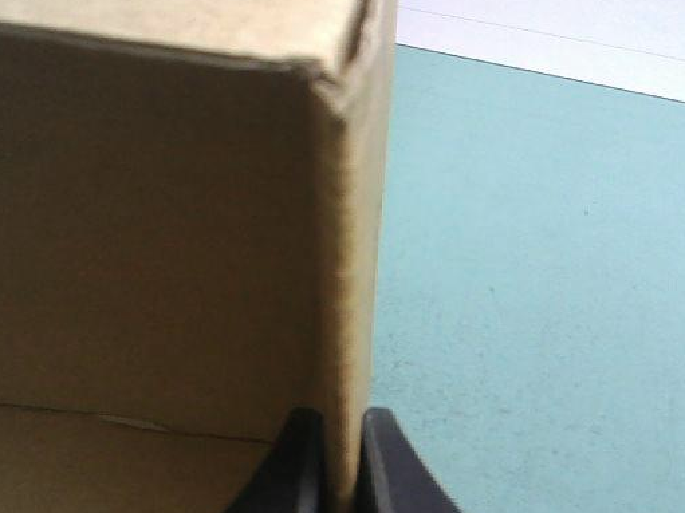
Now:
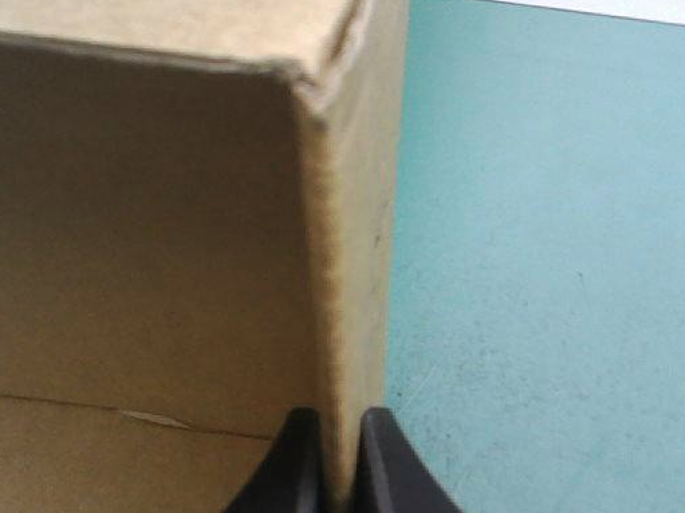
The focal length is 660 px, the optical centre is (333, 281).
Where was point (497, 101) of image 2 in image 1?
[401, 126]
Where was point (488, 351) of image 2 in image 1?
[402, 363]
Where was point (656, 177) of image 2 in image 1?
[556, 204]
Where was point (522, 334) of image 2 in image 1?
[436, 346]
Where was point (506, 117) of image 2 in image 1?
[409, 140]
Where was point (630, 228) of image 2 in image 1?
[537, 248]
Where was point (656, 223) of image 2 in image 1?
[560, 244]
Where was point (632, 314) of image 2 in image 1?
[546, 328]
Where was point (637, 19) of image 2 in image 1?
[526, 71]
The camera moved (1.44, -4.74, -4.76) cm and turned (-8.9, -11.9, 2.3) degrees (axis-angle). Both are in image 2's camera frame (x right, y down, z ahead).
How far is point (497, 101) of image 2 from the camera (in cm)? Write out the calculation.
Match in image 1: (401, 126)
Lens distortion: small
Corrected for the turn = (401, 126) rotated by (8.9, 11.9, -2.3) degrees = (543, -3)
Parallax in y = -3 - 101 = -104 px
Pixels from centre = -3 - 281 = -284 px
Depth = (focal length * move down - pixels from centre * move ahead) / parallax = (660 * (-4.74) - (-284) * (-4.76)) / (-104) = (-3128.4 - 1351.84) / (-104) = -4480.24 / (-104) = 43.1 cm
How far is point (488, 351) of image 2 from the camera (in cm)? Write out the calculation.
Match in image 1: (402, 363)
Lens distortion: small
Corrected for the turn = (402, 363) rotated by (8.9, 11.9, -2.3) degrees = (546, 255)
Parallax in y = 255 - 351 = -96 px
Pixels from centre = 255 - 281 = -26 px
Depth = (focal length * move down - pixels from centre * move ahead) / parallax = (660 * (-4.74) - (-26) * (-4.76)) / (-96) = (-3128.4 - 123.76) / (-96) = -3252.16 / (-96) = 33.9 cm
